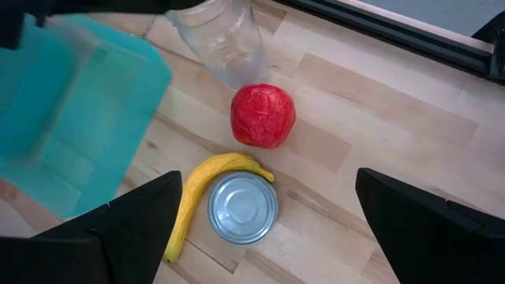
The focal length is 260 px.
If fog creeps into the image from the top edge, which of the yellow banana at (191, 188) or the red apple at (262, 115) is swallowed first? Answer: The red apple
After mirroring the image top-to-bottom, which would appear higher, the silver can at (242, 207) or the red apple at (262, 115)? Answer: The silver can
From the camera's view, which side of the gripper, right or left, is opposite the side the yellow banana at (191, 188) is on? Answer: Right
